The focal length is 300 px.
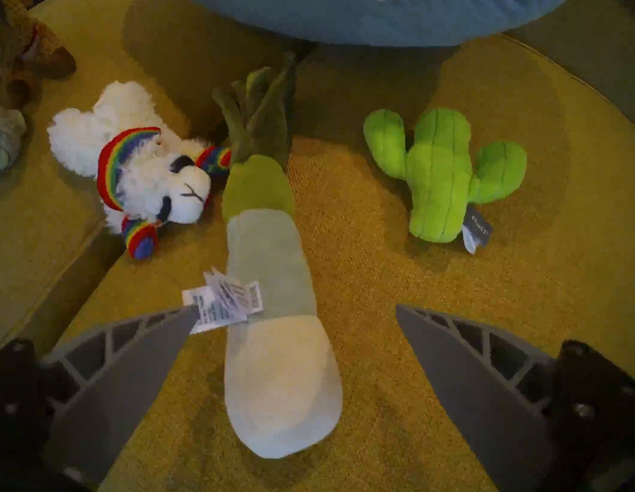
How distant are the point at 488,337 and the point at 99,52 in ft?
1.35

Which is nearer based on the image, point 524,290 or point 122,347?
point 122,347

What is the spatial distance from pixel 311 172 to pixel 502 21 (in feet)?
0.50

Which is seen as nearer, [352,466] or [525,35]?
[352,466]

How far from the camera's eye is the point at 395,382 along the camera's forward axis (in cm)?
15.9

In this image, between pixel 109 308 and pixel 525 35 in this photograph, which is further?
pixel 525 35

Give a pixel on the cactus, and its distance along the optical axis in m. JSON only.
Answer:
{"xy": [443, 173], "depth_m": 0.174}

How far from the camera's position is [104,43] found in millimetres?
263

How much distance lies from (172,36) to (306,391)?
362 millimetres

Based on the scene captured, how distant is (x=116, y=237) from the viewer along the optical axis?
22.4 cm

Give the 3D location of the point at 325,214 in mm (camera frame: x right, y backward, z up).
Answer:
(6, -197, 21)

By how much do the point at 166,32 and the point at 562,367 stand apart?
0.41 metres

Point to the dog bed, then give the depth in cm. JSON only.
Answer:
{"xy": [354, 15], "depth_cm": 17.2}

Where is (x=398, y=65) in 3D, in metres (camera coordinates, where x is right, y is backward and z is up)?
(0.080, -0.262, 0.172)

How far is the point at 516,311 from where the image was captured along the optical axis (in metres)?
0.18

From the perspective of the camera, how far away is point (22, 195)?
18.8 cm

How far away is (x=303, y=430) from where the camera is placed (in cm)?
10.8

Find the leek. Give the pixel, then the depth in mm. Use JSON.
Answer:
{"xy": [275, 335], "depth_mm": 122}

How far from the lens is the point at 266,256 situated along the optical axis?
0.14m

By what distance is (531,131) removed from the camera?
0.24m
